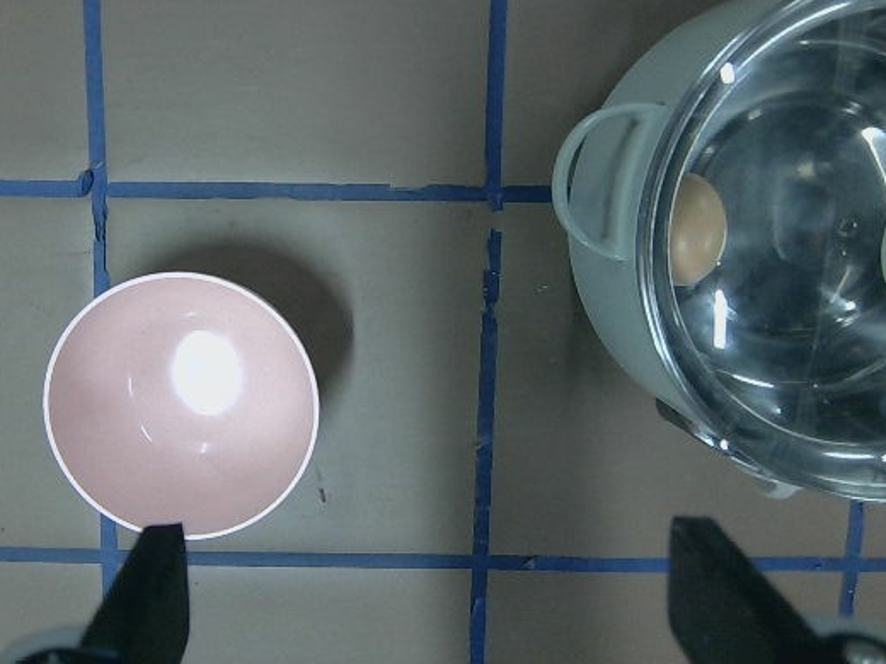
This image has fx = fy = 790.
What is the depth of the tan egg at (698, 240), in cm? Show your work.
True size ≈ 5.4 cm
Opposite edges: (698, 176), (698, 281)
Size in pixels = 281 - 176 = 105 px
Distance from the camera = focal length · true size / size in pixels = 790 · 5.4 / 105 = 40.6 cm
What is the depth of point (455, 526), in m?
0.509
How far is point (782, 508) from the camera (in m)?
0.505
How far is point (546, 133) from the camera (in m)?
0.472
